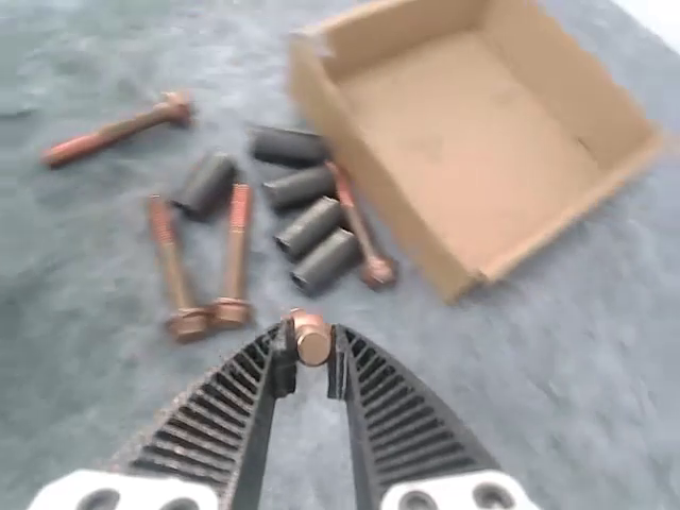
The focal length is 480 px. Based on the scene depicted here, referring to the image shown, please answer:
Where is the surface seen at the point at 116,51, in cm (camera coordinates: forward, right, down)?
(28.3, -12.8, -11.7)

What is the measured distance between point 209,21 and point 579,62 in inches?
9.09

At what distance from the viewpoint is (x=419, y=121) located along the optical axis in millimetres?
302

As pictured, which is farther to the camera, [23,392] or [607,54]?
[607,54]

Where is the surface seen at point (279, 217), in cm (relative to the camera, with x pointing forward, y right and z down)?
(25.2, -2.9, -1.8)

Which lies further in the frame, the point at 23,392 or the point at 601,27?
the point at 601,27

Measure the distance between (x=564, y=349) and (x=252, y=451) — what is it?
8.21 inches

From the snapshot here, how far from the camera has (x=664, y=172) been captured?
0.314 meters

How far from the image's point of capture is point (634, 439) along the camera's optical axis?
236 mm

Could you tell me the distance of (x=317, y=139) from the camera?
0.267 meters

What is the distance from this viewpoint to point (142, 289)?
0.743ft

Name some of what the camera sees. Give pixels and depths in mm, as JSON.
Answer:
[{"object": "cardboard box", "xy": [477, 129], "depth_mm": 308}, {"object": "bolt", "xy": [311, 341], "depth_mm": 126}]

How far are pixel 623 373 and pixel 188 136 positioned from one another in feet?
0.861

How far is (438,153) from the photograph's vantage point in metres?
0.294

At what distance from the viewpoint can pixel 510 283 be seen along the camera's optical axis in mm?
261

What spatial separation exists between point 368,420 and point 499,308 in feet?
0.584

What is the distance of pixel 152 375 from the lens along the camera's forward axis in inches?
8.34

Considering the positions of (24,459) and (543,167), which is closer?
(24,459)
